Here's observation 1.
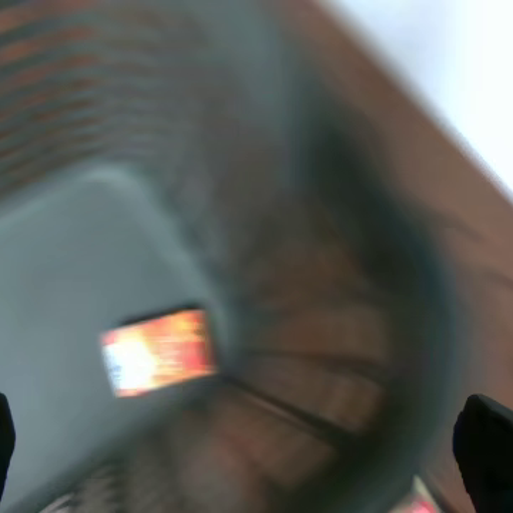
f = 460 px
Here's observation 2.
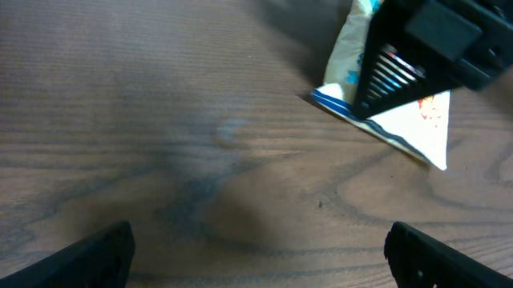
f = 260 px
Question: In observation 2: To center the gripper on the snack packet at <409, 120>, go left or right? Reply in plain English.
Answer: My answer: right.

